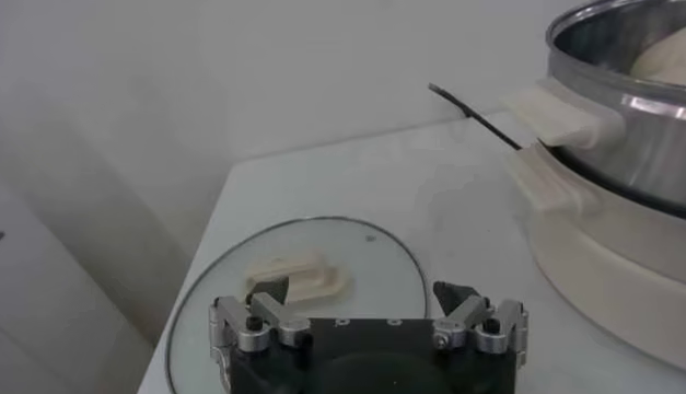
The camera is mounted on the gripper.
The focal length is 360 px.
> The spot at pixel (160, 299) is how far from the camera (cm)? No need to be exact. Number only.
89
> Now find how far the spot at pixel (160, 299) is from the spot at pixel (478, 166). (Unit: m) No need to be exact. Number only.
0.80
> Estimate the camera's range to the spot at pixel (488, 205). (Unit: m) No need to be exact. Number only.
0.47
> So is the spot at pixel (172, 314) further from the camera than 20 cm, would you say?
Yes.
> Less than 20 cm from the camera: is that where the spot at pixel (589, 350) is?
No.
